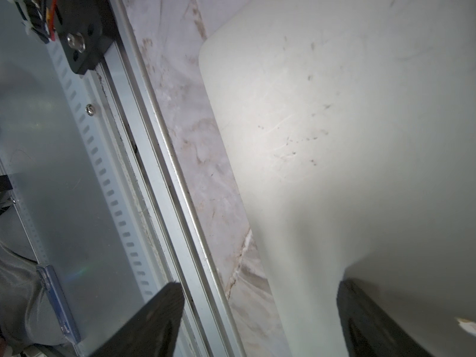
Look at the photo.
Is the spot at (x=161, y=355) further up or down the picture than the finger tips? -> Down
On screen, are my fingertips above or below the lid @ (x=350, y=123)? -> Below
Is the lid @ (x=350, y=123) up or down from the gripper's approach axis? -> Up
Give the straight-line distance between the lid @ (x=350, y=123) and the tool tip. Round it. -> About 8 centimeters
